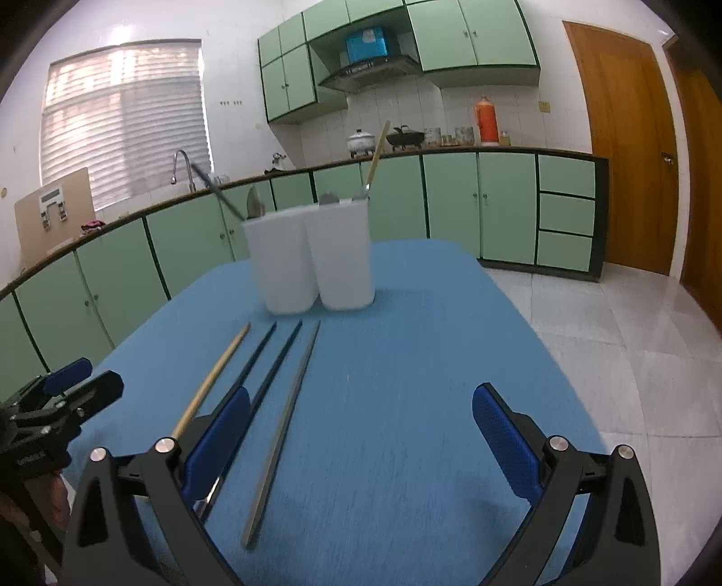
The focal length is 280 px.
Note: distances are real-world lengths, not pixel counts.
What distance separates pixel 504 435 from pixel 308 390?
0.534ft

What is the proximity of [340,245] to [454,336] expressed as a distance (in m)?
0.15

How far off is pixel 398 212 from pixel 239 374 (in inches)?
69.98

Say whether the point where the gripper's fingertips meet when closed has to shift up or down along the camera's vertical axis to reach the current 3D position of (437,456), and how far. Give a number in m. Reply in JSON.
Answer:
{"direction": "down", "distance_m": 0.051}

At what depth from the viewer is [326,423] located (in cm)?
17.8

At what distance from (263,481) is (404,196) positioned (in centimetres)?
184.3

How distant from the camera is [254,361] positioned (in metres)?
0.25

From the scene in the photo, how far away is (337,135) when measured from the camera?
2.29 meters

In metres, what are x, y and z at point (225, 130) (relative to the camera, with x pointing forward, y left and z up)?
(1.777, 1.141, 1.485)

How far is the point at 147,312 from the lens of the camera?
3.823ft

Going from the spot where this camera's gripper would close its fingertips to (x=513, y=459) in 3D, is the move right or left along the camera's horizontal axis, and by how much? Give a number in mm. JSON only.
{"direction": "right", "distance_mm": 48}

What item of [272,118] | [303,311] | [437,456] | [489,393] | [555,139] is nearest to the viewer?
[489,393]

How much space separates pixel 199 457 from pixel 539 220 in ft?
5.79

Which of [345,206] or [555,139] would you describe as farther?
[555,139]

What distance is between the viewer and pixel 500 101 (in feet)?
4.74

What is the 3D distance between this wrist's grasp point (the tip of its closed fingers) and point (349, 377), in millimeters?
93

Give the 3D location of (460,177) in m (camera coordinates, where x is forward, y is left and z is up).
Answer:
(1.472, -0.602, 0.788)

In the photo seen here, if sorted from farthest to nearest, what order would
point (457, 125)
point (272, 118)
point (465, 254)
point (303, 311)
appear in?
point (272, 118) > point (457, 125) > point (465, 254) > point (303, 311)

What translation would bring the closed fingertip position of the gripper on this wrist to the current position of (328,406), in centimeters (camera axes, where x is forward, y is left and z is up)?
(6.4, 2.5, -3.6)

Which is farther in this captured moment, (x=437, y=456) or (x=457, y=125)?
(x=457, y=125)

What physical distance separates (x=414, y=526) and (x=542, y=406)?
0.12 m

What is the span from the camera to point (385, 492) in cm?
12.6

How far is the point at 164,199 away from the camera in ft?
4.93

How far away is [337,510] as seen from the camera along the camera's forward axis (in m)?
0.12

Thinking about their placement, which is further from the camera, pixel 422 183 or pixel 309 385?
pixel 422 183

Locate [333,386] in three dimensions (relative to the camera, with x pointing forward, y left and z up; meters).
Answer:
(0.211, 0.022, -0.063)

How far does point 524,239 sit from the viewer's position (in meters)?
1.44
